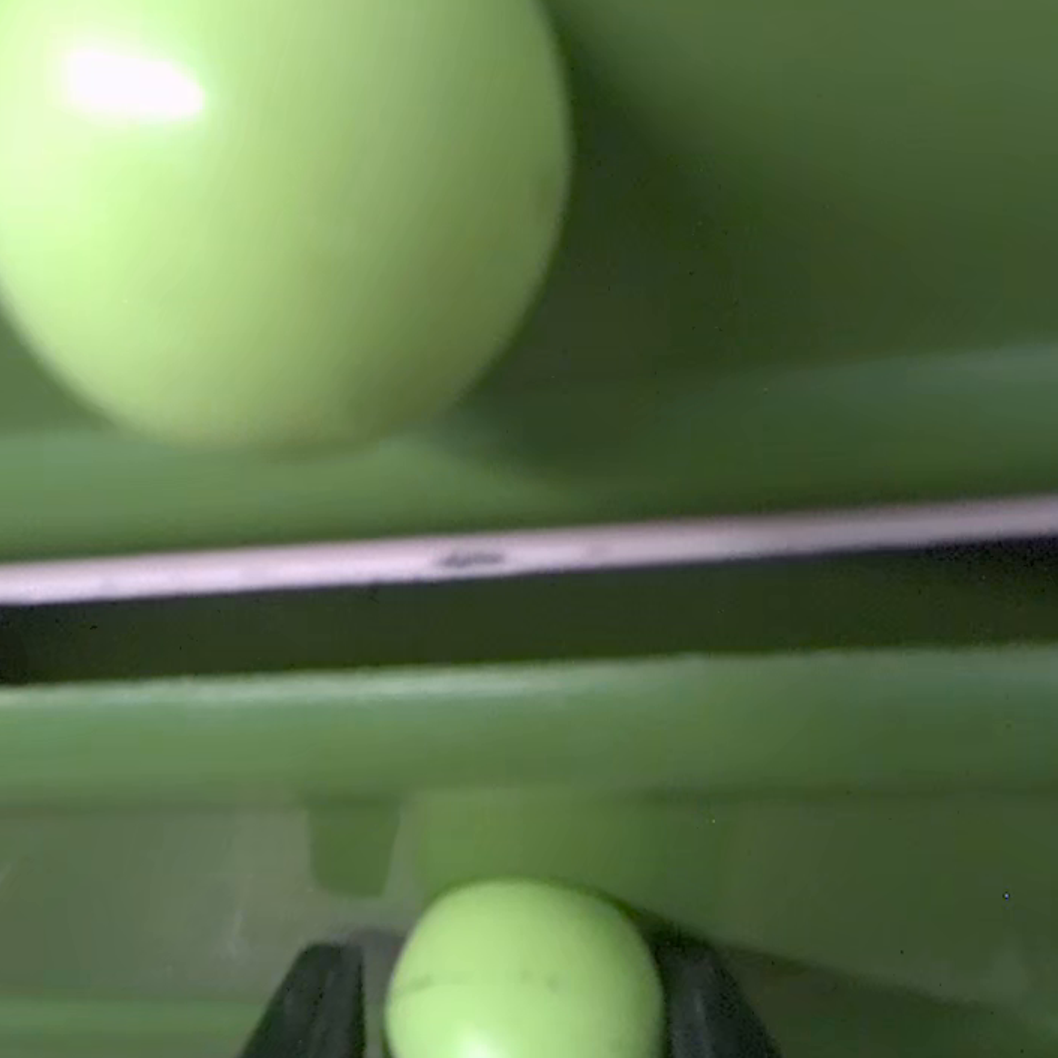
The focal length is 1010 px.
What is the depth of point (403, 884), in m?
0.088
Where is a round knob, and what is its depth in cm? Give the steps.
Position in the image: (528, 995)
Edge pixels: (387, 1046), (661, 1046)
Span in the image = 661 - 387 = 274 px
True span ≈ 2.2 cm
Depth = focal length × true span / span in the image = 1010 × 2.2 / 274 = 8.1 cm
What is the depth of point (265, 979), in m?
0.107
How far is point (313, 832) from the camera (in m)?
0.082
